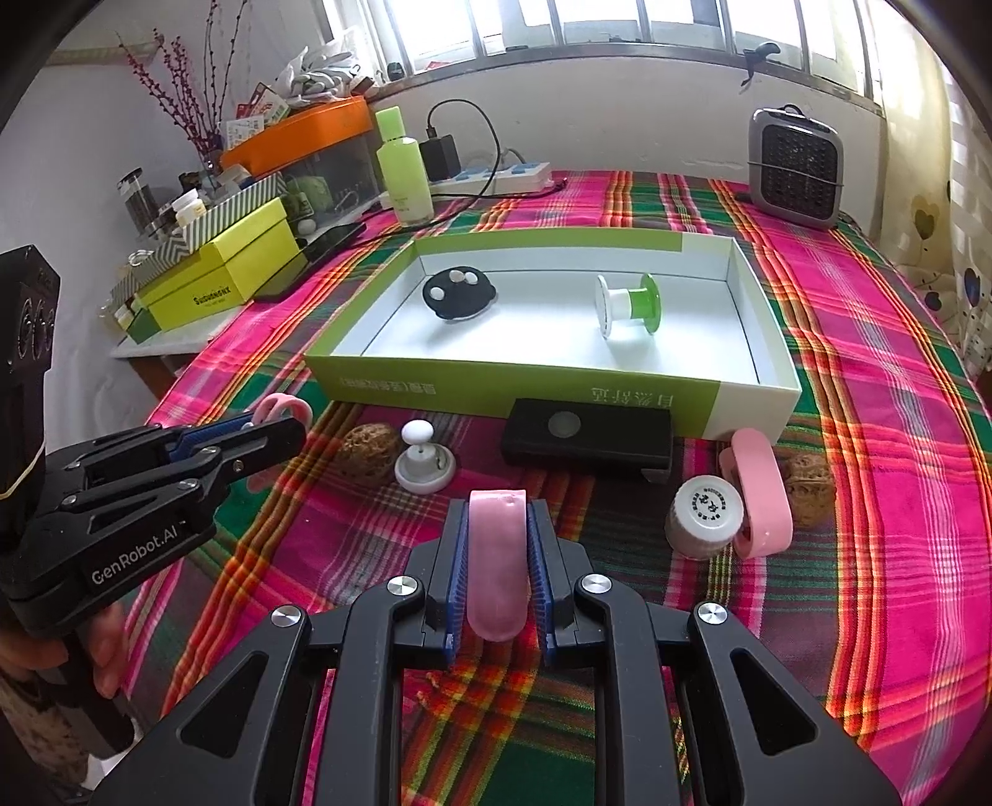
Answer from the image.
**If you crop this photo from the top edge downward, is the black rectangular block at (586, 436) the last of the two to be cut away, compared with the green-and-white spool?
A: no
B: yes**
B

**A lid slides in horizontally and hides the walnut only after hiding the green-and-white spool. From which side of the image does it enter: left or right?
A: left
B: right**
B

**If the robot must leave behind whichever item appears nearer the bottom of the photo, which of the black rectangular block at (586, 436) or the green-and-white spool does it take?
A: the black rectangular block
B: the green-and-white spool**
B

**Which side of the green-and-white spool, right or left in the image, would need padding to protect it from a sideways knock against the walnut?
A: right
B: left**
B

